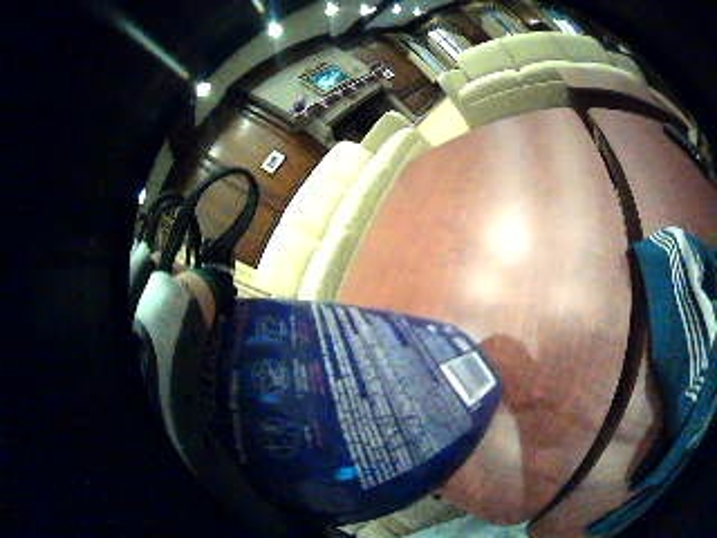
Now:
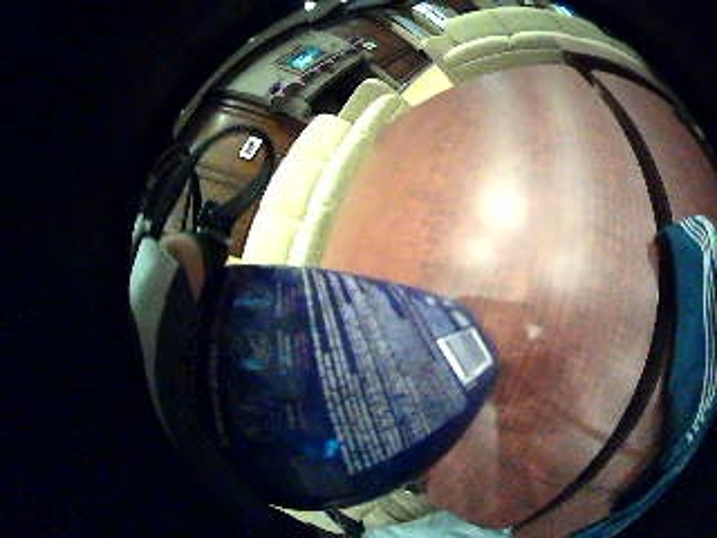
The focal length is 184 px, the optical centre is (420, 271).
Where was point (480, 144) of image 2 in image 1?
[495, 192]
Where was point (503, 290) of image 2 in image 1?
[505, 317]
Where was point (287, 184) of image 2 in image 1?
[309, 205]
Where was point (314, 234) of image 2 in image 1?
[334, 253]
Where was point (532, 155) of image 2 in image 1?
[537, 205]
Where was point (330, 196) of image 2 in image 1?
[351, 220]
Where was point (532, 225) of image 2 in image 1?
[533, 263]
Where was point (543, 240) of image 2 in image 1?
[541, 275]
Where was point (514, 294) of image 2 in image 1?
[514, 320]
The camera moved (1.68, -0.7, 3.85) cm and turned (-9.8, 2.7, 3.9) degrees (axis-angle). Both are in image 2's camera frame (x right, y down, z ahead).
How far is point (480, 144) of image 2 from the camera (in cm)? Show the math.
Match in image 1: (495, 192)
Lens distortion: too large to triangulate
Depth ≈ 17.6 cm
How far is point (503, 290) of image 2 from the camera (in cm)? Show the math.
Match in image 1: (505, 317)
Lens distortion: too large to triangulate
Depth ≈ 12.7 cm
